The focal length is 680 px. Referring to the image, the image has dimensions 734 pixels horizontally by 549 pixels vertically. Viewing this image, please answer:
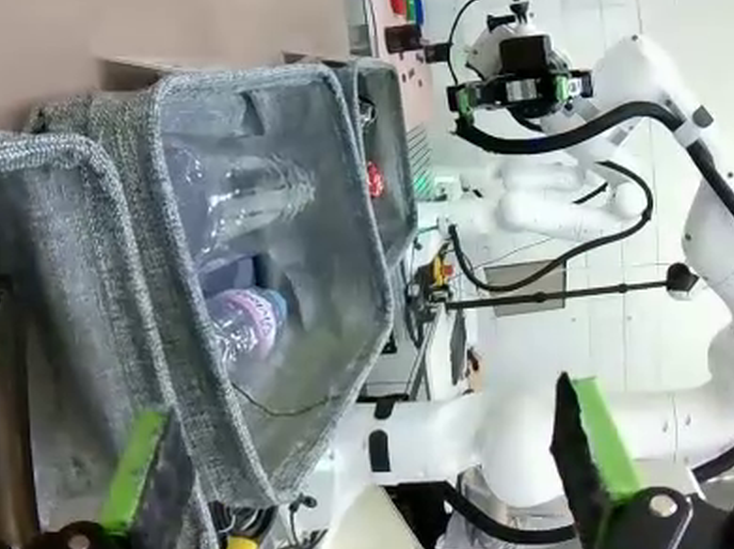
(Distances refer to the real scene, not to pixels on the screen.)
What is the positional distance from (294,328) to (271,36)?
0.300 metres

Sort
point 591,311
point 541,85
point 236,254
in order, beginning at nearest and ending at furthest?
point 236,254 < point 541,85 < point 591,311

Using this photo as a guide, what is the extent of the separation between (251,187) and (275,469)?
9.92 inches

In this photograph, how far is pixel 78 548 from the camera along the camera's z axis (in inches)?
3.80

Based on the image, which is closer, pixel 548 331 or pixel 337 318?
pixel 337 318

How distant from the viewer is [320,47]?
819mm

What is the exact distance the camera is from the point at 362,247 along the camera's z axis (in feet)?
1.861

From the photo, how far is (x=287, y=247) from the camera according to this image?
578 millimetres

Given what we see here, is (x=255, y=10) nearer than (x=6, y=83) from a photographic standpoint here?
No

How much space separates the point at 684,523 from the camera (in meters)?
0.091

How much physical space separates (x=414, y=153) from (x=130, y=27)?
83.19 inches

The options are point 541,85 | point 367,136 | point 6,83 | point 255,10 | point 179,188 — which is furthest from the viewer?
point 367,136

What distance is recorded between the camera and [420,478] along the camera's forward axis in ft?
2.913

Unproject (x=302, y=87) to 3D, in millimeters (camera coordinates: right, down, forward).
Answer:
(-52, -149, 529)

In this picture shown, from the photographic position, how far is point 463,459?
867mm

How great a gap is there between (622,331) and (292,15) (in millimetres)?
3431

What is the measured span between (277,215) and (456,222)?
156.2 centimetres

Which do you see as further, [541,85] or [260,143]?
[541,85]

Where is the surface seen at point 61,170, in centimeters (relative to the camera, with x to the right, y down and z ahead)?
(-11.9, -3.9, 24.5)

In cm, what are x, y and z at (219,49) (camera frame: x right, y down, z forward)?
(-12.3, -18.6, 53.6)

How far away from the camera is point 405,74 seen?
2.137 meters

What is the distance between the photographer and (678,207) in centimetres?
341.0

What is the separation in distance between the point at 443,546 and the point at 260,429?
236.6 centimetres
